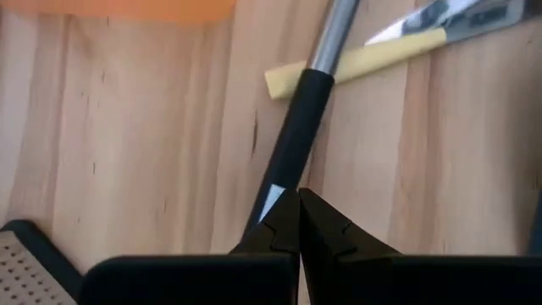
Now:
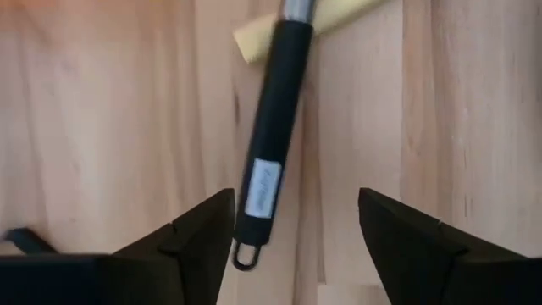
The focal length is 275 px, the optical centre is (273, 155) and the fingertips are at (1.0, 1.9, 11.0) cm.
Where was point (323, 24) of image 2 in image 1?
[341, 76]
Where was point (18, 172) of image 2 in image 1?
[33, 165]
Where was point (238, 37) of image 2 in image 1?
[268, 78]
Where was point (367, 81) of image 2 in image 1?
[372, 128]
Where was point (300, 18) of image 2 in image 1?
[324, 69]
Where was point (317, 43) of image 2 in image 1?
[334, 90]
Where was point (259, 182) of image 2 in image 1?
[272, 204]
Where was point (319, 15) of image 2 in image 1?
[340, 69]
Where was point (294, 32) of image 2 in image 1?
[319, 81]
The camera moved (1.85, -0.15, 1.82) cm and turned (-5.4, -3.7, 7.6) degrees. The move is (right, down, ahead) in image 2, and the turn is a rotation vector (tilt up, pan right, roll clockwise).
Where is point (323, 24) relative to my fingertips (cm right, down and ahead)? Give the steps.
Match in image 1: (341, 76)
Lens distortion: small
Without the rotation = (341, 76) rotated by (5.4, 3.7, -7.6) degrees = (349, 35)
Parallax in x = 349 − 323 = 26 px
Pixels from centre = 349 − 273 = 76 px
Depth = (focal length × move right − pixels from centre × move ahead) ÷ parallax = (275 × 1.85 − 76 × 1.82) ÷ 26 = (508.75 − 138.32) ÷ 26 = 370.43 ÷ 26 = 14.2 cm
Right of the camera = (x − centre x) × depth ÷ focal length = (323 − 273) × 14.2 ÷ 275 = 2.6 cm
Down from the camera = (y − centre y) × depth ÷ focal length = (24 − 155) × 14.2 ÷ 275 = -6.8 cm
From the fingertips = (right, down, depth) − fingertips = (2.6, -6.8, 14.2) − (1.0, 1.9, 11.0) = (1.6, -8.7, 3.2) cm
Between the fingers? no
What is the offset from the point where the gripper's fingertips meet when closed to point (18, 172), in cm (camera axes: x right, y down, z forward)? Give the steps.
Match in image 1: (33, 165)
Lens distortion: small
Without the rotation = (33, 165) rotated by (5.4, 3.7, -7.6) degrees = (65, 168)
Parallax in x = 65 − 18 = 47 px
Pixels from centre = 65 − 273 = -208 px
Depth = (focal length × move right − pixels from centre × move ahead) ÷ parallax = (275 × 1.85 − (-208) × 1.82) ÷ 47 = (508.75 − (-378.56)) ÷ 47 = 887.31 ÷ 47 = 18.9 cm
Right of the camera ≈ -17.8 cm
Down from the camera ≈ 1.2 cm
From the fingertips = (right, down, depth) − fingertips = (-17.8, 1.2, 18.9) − (1.0, 1.9, 11.0) = (-18.8, -0.7, 7.9) cm
Between the fingers? no
